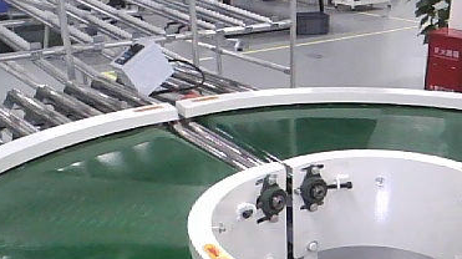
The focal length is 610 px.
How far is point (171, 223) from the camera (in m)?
1.15
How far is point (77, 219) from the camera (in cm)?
116.9
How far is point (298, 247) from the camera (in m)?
1.40
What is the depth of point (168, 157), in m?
1.44
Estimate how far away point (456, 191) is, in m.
1.29
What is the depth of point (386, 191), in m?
1.38
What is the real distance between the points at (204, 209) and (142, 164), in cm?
37.0
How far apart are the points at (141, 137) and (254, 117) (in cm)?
33.5
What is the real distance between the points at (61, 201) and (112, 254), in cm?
28.8
